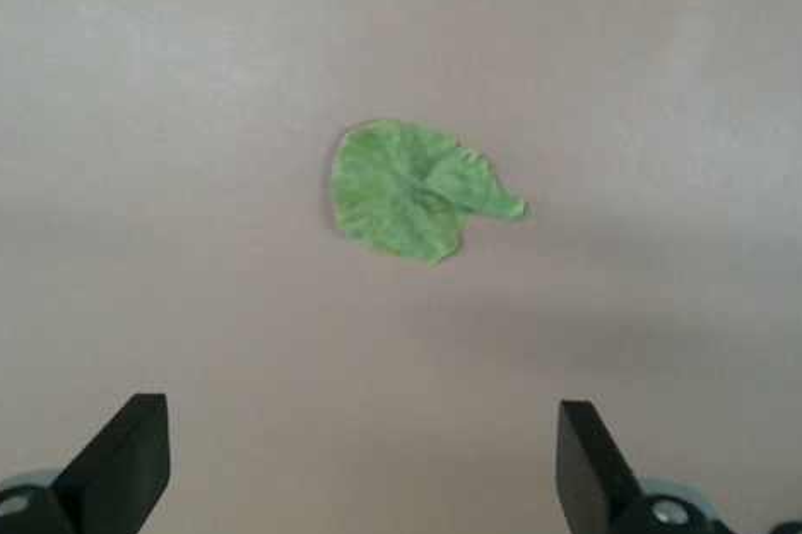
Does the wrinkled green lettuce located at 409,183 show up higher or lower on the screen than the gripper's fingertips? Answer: Higher.
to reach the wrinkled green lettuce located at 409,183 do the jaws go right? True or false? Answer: True.
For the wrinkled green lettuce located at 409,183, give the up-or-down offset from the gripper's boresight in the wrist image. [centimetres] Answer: Up 3cm.
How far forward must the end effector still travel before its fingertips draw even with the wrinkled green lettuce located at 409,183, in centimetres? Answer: 35cm.
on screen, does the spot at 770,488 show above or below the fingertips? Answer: Below.
